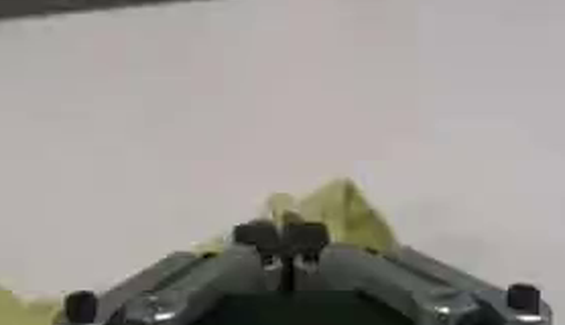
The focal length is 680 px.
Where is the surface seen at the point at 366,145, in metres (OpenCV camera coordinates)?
(0.046, -0.010, 0.368)

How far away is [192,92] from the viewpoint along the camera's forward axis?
44.8cm

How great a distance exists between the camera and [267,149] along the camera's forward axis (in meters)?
0.38

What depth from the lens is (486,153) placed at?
0.35m

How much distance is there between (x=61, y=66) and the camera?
1.696 feet

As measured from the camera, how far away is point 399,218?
31.2 cm

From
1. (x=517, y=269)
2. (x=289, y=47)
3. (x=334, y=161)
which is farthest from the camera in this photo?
(x=289, y=47)

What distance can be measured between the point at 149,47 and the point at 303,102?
0.551 feet

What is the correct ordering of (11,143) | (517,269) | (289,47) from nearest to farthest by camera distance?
(517,269) < (11,143) < (289,47)

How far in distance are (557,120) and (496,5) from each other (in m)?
0.18

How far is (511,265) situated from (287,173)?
0.12 m

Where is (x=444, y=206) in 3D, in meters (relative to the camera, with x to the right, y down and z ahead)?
(0.074, 0.020, 0.316)

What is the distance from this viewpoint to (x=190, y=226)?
0.33 meters

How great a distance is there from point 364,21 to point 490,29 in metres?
0.10

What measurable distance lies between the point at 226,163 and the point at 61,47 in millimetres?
252

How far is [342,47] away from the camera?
482mm

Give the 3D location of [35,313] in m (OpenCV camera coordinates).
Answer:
(-0.098, 0.059, 0.269)

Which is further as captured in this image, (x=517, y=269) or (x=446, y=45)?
(x=446, y=45)

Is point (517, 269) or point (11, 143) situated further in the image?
point (11, 143)

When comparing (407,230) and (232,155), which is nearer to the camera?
(407,230)

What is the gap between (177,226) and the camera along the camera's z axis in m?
0.33

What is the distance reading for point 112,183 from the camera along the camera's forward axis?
0.36m

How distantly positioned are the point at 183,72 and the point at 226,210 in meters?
0.17
